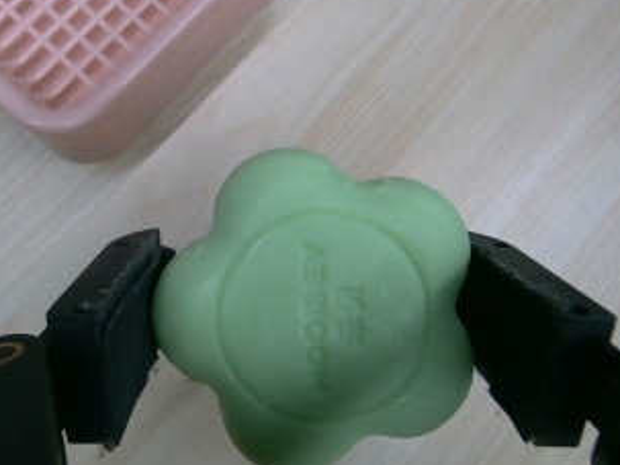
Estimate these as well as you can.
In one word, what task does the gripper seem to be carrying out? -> Grasping
Could you estimate how far the spot at (588, 250) is from the camera? -> Roughly 7.7 inches from the viewpoint.
Which of these two is further from the camera: the green flower-shaped soap at pixel (314, 306), the spot at (191, 425)? -> That would be the spot at (191, 425).
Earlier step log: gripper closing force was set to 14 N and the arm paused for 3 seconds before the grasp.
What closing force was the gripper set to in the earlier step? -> The gripper's closing force was set to 14 N.
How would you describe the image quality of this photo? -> The image is somewhat soft and grainy, but the main shapes are easy to make out.
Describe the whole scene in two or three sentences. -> A black two-jaw gripper holds a green, flower-shaped object with raised or stamped lettering on its round centre. Below it is a pale wood-grain surface. Part of a pink plastic item with a grid pattern shows in the upper left corner.
does the point at pixel (78, 56) exceed 11 inches in distance from the camera
(Y/N) -> N
